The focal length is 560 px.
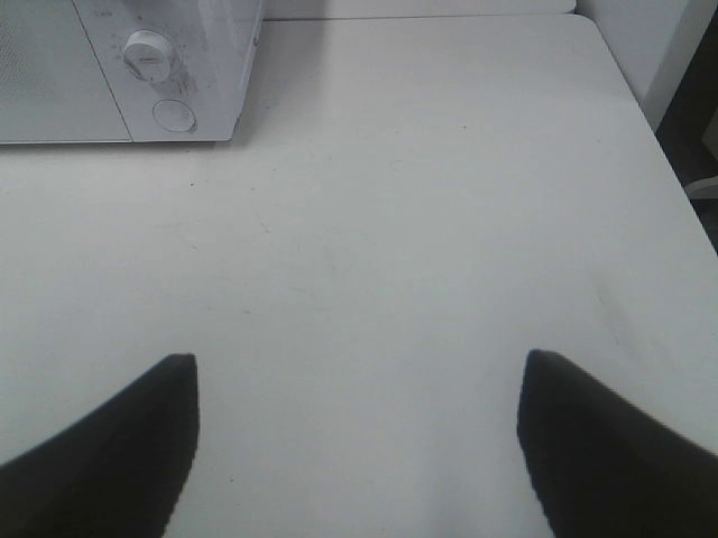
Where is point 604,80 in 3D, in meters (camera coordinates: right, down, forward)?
(0.257, -0.175, 0.592)

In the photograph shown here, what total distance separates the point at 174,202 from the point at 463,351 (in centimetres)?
28.0

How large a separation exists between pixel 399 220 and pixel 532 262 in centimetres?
11.2

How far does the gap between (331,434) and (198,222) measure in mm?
220

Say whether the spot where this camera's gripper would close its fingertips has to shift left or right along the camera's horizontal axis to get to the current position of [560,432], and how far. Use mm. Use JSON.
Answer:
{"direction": "right", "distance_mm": 36}

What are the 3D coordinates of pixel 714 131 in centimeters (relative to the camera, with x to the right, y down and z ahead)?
(87.8, -28.5, 139.9)

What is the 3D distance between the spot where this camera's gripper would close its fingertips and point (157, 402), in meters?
0.042

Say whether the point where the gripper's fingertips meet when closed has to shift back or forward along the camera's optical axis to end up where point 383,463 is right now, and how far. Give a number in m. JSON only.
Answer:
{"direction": "forward", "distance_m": 0.221}

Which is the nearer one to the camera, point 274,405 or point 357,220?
point 274,405

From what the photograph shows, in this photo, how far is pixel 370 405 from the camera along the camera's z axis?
36.6cm

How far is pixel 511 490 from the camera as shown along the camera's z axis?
0.330 meters

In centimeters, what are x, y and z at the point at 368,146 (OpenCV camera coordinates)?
(0.9, -9.6, 53.4)

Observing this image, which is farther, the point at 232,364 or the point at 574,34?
the point at 574,34

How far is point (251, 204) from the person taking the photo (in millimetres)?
488

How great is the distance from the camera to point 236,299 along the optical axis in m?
0.424

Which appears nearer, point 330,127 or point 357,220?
point 357,220

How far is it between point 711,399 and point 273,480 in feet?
0.925

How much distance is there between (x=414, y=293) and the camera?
422 millimetres

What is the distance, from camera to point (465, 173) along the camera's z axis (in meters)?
0.506

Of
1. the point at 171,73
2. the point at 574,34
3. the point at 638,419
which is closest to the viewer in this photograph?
the point at 638,419

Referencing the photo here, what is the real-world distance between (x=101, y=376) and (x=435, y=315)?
0.237 metres

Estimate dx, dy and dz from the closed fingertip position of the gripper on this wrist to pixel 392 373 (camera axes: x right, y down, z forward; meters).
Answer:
(0.022, 0.055, 0.259)

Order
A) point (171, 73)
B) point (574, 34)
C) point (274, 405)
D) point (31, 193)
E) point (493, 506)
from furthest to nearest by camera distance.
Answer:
1. point (574, 34)
2. point (31, 193)
3. point (171, 73)
4. point (274, 405)
5. point (493, 506)

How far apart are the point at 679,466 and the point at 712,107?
1.714m

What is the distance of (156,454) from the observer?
0.097 metres

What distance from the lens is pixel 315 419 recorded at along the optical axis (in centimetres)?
36.1

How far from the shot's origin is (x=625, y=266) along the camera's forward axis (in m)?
0.433
